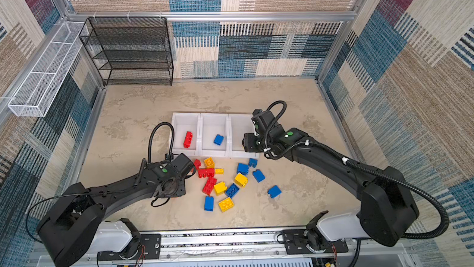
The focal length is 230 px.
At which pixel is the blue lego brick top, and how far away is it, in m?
(252, 162), 0.907 m
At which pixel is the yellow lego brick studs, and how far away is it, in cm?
(209, 163), 89.4 cm
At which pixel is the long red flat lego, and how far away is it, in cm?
(203, 172), 87.8 cm
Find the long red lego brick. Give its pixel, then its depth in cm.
(188, 135), 99.3 cm
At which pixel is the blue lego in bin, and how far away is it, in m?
(218, 139), 0.996 m
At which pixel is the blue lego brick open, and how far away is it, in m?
(243, 168), 0.909 m
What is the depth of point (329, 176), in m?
0.53
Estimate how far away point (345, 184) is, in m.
0.49
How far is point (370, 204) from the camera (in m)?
0.43
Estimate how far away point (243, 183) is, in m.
0.85
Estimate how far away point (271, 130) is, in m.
0.66
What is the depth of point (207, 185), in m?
0.86
